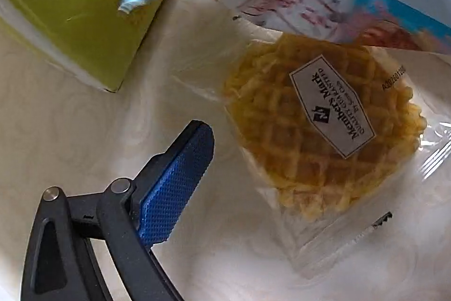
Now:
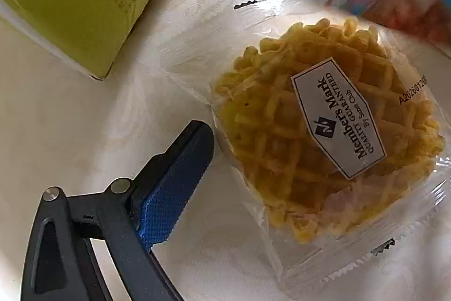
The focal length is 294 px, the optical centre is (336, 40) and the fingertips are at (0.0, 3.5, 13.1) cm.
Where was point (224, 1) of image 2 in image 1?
[222, 14]
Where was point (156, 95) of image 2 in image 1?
[166, 102]
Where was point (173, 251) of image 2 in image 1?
[190, 243]
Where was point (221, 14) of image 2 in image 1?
[221, 25]
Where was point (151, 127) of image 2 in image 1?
[163, 131]
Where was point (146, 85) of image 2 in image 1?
[157, 94]
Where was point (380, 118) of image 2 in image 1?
[367, 104]
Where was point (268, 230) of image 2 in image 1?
[279, 212]
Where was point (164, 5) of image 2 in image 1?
[167, 21]
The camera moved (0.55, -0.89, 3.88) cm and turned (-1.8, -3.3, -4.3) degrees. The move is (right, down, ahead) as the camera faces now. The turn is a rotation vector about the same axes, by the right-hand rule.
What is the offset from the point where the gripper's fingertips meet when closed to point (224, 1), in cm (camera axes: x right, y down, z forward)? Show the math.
Same point in image 1: (222, 14)
Lens distortion: small
Without the rotation = (222, 14) rotated by (1.8, 3.3, 4.3) degrees = (243, -2)
Parallax in x = 243 − 224 = 19 px
Pixels from centre = 243 − 336 = -93 px
Depth = (focal length × move right − pixels from centre × move ahead) ÷ parallax = (294 × 0.55 − (-93) × 3.88) ÷ 19 = (161.7 − (-360.84)) ÷ 19 = 522.54 ÷ 19 = 27.5 cm
Right of the camera ≈ -11.1 cm
Down from the camera ≈ -3.9 cm
Offset = (right, down, depth) − fingertips = (-11.1, -3.9, 27.5) − (0.0, 3.5, 13.1) = (-11.1, -7.4, 14.4) cm
Between the fingers? no
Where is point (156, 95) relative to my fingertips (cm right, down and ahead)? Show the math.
Same point in image 1: (166, 102)
Lens distortion: too large to triangulate
Estimated depth ≈ 22.2 cm
Right of the camera ≈ -16.1 cm
Down from the camera ≈ 4.9 cm
Offset = (right, down, depth) − fingertips = (-16.1, 4.9, 22.2) − (0.0, 3.5, 13.1) = (-16.1, 1.4, 9.1) cm
Between the fingers? no
